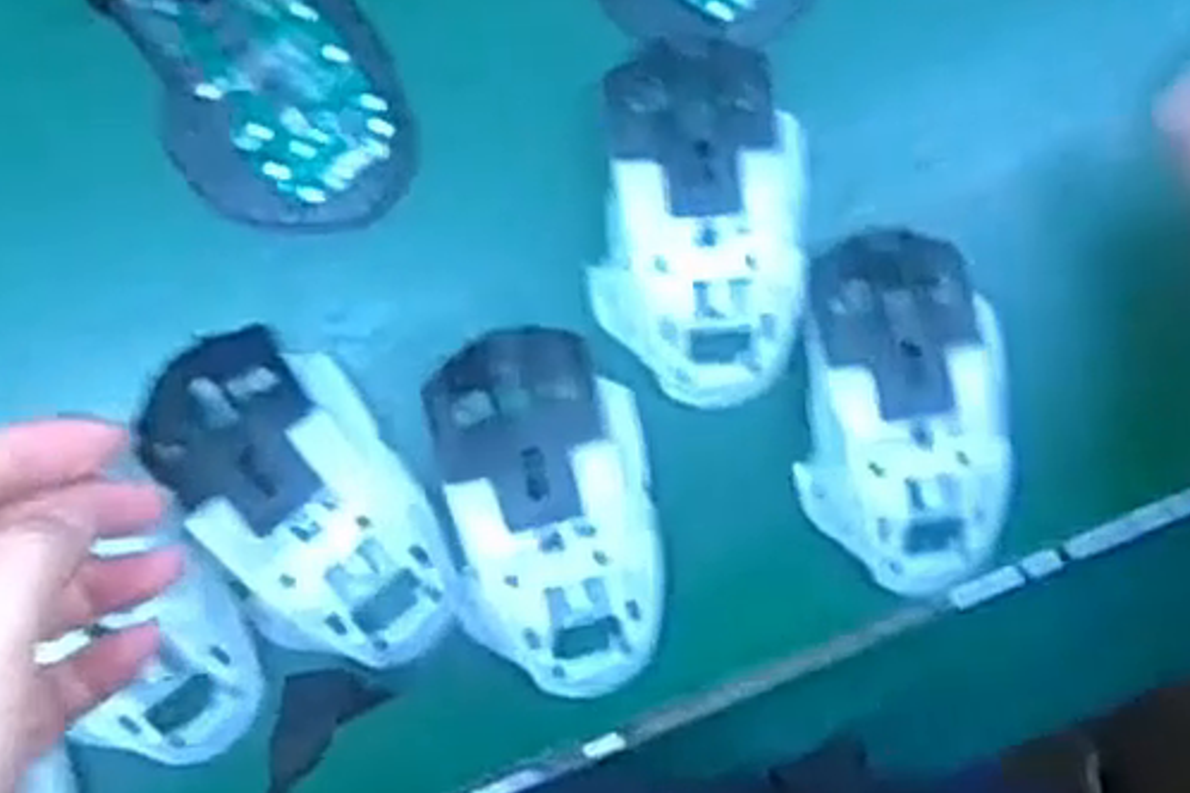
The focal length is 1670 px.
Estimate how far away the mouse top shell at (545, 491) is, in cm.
52.4
